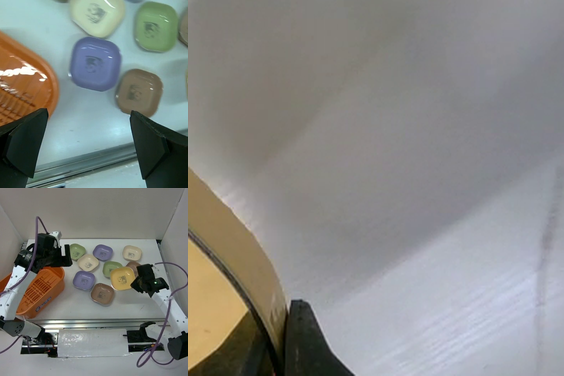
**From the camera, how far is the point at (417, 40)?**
The camera is separated from the point at (417, 40) by 0.231 meters.

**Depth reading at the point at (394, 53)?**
The z-distance from the camera to the point at (394, 53) is 0.234 meters.

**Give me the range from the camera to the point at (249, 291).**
The point at (249, 291) is at a depth of 0.118 meters.

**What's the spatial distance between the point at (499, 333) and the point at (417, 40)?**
The point at (499, 333) and the point at (417, 40) are 0.133 meters apart.

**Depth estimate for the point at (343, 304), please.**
From where the picture was taken, the point at (343, 304) is about 0.268 meters away.

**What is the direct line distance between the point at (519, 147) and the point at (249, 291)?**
Between the point at (519, 147) and the point at (249, 291), the distance is 0.149 meters.

